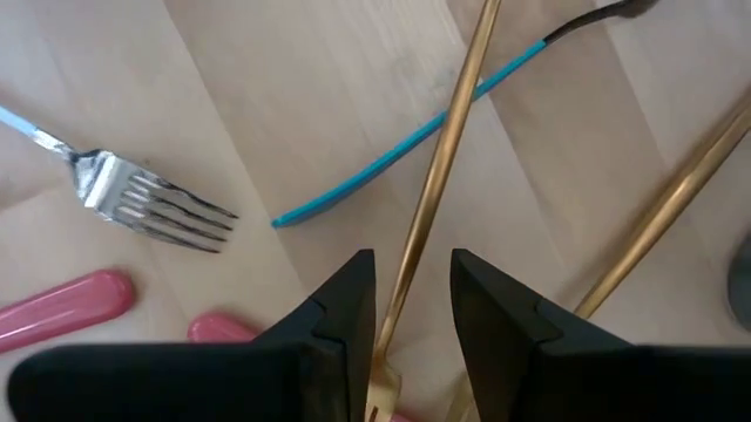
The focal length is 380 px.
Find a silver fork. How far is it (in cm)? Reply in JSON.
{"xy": [129, 195], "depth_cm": 12.9}
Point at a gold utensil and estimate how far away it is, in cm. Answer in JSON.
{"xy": [384, 387], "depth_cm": 14.3}
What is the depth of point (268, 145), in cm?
14.1
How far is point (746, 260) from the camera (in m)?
0.14
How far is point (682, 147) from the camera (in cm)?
13.6
